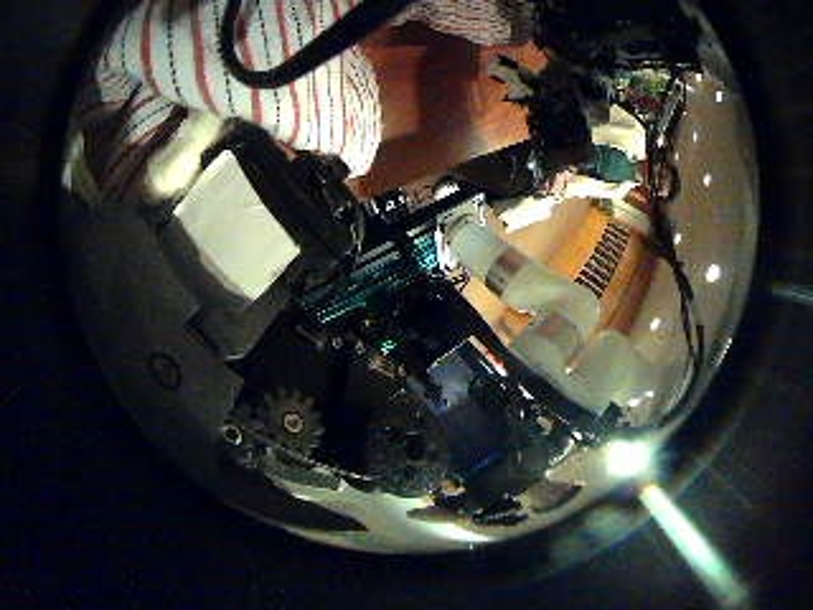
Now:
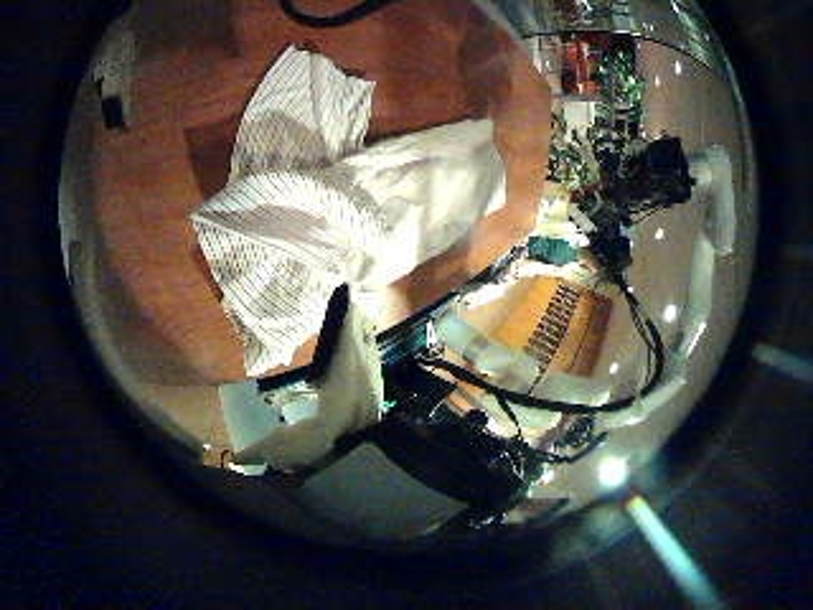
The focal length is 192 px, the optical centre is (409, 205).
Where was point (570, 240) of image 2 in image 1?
[627, 150]
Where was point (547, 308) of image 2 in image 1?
[596, 247]
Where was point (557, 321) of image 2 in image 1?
[605, 262]
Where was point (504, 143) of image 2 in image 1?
out of view
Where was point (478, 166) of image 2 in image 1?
out of view
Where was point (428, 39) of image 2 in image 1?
out of view
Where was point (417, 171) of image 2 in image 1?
out of view
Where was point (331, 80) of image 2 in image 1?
out of view
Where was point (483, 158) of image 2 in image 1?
out of view
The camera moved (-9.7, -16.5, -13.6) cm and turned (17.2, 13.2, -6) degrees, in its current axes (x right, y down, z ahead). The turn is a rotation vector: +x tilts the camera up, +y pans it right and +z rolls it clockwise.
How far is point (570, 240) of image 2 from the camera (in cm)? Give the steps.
Match in image 1: (627, 150)
Lens distortion: too large to triangulate
Depth ≈ 95.1 cm
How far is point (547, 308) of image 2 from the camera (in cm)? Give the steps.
Match in image 1: (596, 247)
Lens distortion: too large to triangulate
Depth ≈ 407.2 cm
